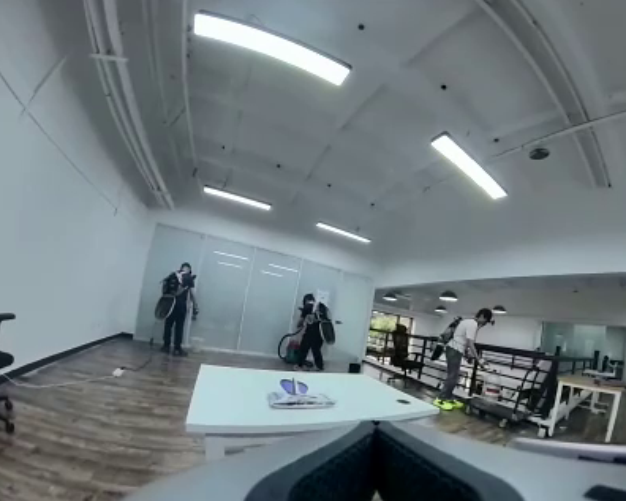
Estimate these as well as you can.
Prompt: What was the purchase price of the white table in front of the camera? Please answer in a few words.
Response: The photo cannot show that.

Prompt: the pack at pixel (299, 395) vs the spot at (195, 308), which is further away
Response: the spot at (195, 308)

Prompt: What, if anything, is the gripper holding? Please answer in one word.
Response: Nothing

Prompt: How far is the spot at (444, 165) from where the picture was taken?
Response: ~3.44 m

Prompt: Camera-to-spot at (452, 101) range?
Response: ~2.36 m

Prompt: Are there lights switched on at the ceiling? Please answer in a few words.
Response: Yes, several are on.

